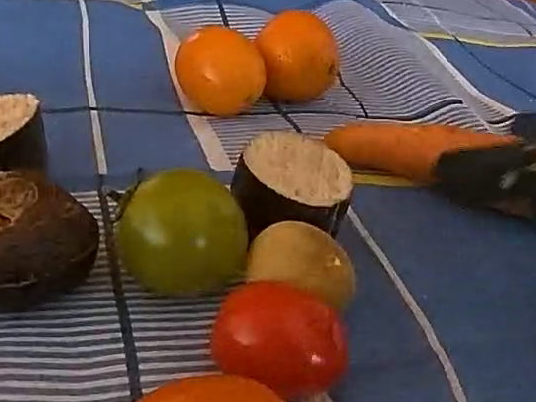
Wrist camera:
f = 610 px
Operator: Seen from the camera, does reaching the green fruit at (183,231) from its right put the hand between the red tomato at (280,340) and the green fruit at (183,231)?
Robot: yes
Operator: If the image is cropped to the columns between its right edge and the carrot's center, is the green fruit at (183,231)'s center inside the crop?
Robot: no
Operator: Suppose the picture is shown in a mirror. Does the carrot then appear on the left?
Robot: yes
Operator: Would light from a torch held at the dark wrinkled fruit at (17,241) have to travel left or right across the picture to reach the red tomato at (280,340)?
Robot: right
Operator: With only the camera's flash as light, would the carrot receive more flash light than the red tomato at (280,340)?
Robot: no
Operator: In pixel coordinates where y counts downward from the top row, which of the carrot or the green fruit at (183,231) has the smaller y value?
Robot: the carrot
